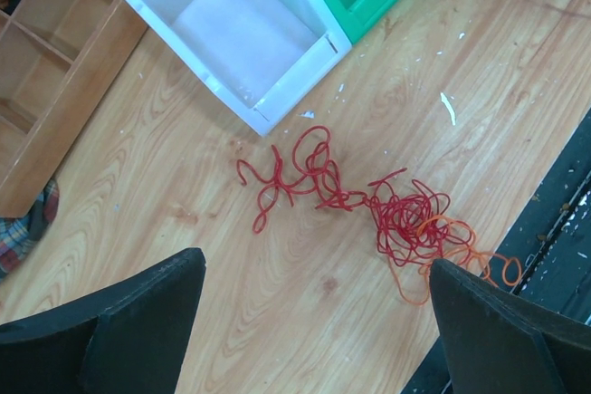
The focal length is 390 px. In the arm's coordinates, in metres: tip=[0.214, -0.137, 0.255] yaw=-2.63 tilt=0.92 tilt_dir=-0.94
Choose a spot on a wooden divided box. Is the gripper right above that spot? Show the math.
Wooden divided box: at (23, 67)
Going straight down, the gripper lands at: (357, 240)
Offset right in the picture: about -0.357 m
Offset up in the picture: about 0.177 m
Picture right, in the arm's axes = (cos(yaw), sin(yaw)) = (cos(-2.63), sin(-2.63)) = (-0.872, -0.490)
Picture up, in the arm's axes = (-sin(yaw), cos(yaw)) = (0.490, -0.872)
Move = offset right * picture right + offset up * picture up = -0.357 * (-0.872, -0.490) + 0.177 * (0.490, -0.872) = (0.398, 0.021) m
Target = tip + move = (0.214, -0.137) + (0.398, 0.021) = (0.612, -0.116) m
Length of the move = sqrt(0.398^2 + 0.021^2) = 0.399 m
Lined up (within 0.02 m)? 0.399 >= 0.02, so no
